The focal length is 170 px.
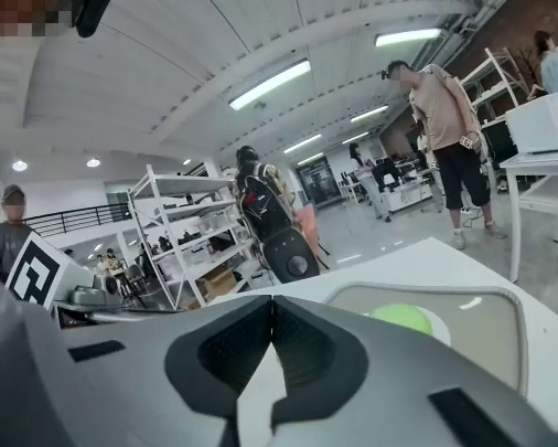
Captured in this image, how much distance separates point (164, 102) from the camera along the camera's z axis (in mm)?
1711

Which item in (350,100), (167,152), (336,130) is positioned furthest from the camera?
(336,130)

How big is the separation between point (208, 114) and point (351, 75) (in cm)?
294.0

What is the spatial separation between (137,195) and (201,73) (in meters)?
1.821

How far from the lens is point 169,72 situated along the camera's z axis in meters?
1.292

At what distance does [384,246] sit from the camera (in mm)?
2087

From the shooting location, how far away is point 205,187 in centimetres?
286.8

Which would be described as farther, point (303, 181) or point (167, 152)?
point (303, 181)

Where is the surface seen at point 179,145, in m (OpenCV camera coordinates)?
(-1.959, -1.521, 2.763)

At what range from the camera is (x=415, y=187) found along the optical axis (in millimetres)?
2798

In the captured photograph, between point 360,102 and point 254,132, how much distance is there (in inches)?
123.97

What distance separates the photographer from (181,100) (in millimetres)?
1846

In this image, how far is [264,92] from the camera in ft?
6.298

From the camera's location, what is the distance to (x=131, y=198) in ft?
5.724

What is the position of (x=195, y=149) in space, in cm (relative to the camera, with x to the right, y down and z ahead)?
(-181.7, -160.1, 319.7)

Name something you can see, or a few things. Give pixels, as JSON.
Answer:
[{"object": "cabbage", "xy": [405, 318]}]

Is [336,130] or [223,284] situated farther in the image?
[336,130]

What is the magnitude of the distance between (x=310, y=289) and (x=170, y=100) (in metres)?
2.815
